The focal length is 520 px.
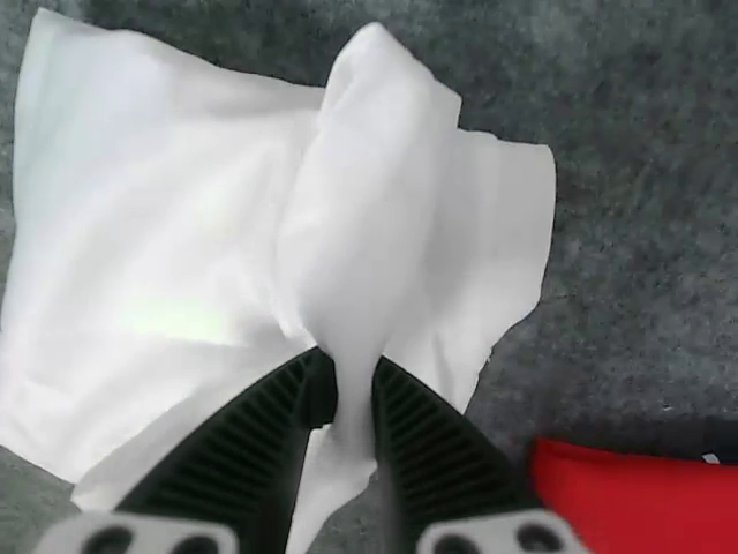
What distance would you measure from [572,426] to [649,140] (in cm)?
11.4

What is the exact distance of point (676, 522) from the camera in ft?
0.655

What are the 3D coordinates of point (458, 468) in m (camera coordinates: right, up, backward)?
(0.014, -0.033, -0.091)

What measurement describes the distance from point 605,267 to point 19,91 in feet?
0.679

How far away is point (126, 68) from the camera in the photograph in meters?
0.148

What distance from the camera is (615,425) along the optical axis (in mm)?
214

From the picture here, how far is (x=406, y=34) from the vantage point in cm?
16.5

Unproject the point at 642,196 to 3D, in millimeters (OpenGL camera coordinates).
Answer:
(92, 28, -183)

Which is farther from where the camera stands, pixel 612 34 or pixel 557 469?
pixel 557 469

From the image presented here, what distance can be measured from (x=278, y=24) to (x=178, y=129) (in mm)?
47

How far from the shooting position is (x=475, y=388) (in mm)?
206

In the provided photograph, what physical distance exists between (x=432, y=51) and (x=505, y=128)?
0.113ft

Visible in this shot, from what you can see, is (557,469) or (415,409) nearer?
(415,409)

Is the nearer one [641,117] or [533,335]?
[641,117]

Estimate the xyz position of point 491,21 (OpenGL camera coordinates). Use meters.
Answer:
(0.035, 0.081, -0.164)

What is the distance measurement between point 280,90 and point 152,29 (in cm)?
4.6

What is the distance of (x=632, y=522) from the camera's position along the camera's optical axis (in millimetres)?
201

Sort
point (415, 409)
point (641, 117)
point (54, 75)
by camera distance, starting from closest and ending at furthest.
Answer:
1. point (415, 409)
2. point (54, 75)
3. point (641, 117)

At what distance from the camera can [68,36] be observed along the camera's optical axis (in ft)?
0.492

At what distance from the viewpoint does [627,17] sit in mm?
164

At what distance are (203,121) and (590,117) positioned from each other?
12.4 cm

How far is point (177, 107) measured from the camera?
0.151 meters

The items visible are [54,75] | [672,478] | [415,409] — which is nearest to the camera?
[415,409]
